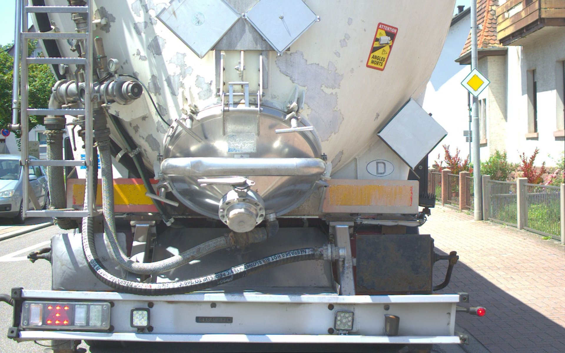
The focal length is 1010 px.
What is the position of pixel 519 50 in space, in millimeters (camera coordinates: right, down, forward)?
(6976, -3556, 29397)

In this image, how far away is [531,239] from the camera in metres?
15.6

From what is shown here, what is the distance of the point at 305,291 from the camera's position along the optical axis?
219 inches

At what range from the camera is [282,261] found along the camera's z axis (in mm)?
5638

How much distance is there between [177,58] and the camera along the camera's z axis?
5213 millimetres

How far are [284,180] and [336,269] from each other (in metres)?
0.76

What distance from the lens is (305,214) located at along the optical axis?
579 centimetres

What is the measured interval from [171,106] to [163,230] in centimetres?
90

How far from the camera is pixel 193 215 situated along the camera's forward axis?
5790mm

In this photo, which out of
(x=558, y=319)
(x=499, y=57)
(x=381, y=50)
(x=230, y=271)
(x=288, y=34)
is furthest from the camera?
(x=499, y=57)

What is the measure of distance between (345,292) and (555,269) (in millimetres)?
7213

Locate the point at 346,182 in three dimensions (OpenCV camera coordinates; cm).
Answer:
(39, 6, 594)

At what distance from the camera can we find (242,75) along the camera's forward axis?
16.6ft

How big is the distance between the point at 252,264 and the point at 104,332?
982 millimetres

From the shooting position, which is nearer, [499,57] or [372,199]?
[372,199]

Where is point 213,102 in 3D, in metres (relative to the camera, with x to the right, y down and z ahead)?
(-0.34, -0.36, 5.18)

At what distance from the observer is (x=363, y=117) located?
5518 mm

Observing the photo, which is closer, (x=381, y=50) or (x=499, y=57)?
(x=381, y=50)

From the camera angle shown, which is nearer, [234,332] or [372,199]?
[234,332]

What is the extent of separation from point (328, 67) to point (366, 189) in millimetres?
865

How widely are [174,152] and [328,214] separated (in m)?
1.01

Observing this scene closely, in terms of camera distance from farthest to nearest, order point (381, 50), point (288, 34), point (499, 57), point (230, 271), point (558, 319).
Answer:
point (499, 57) → point (558, 319) → point (230, 271) → point (381, 50) → point (288, 34)

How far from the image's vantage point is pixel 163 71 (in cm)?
529
